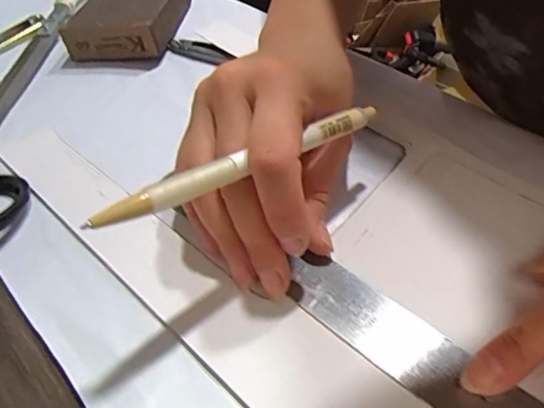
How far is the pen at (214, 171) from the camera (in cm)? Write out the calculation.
Edge pixels: (82, 225), (375, 115)
True size across the view ≈ 13.0 cm
Apparent size = √((375 − 82)² + (225 − 115)²) = 313 px
Focal length ≈ 480 px
Distance = focal length × true size / apparent size = 480 × 13.0 / 313 = 19.9 cm
